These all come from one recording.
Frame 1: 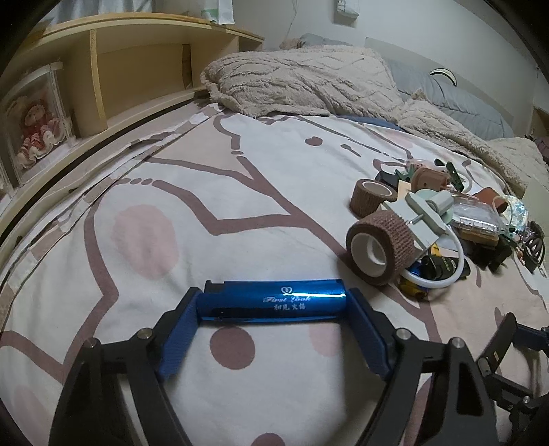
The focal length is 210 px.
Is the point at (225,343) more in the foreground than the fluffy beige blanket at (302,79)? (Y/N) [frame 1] Y
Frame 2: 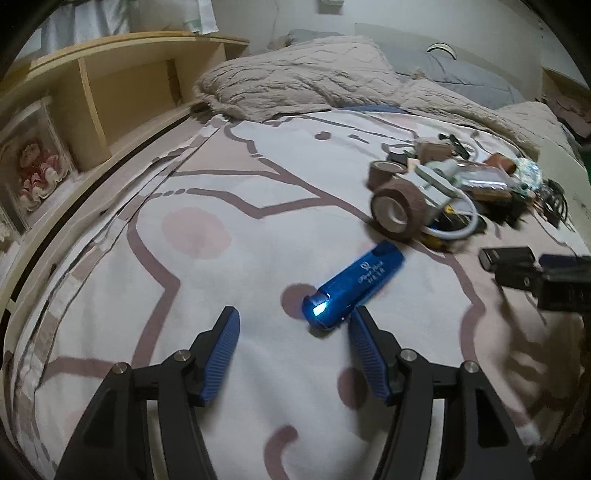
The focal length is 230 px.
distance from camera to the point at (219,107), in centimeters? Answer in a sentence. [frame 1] It's 32.2 centimeters away.
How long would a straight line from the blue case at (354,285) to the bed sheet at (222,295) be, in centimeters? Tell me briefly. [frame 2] Approximately 7.5 centimeters.
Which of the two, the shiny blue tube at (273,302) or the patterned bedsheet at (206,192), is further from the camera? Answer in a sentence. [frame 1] The patterned bedsheet is the farther one.
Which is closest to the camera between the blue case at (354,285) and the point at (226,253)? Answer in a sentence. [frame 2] The blue case at (354,285) sits closer.
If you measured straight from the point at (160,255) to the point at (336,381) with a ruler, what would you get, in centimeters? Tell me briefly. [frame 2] 13.7 centimeters or so.
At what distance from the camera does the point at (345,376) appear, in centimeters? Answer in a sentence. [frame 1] It's 8.3 centimeters away.
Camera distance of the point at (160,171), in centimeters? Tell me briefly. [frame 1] Maybe 17.9 centimeters.
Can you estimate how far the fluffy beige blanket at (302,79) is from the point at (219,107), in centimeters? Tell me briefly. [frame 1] ~21.8 centimeters
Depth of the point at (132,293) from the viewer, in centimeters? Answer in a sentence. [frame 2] It's 12.0 centimeters away.
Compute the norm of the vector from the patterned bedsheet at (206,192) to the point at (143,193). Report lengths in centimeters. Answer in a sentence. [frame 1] It's about 5.7 centimeters.
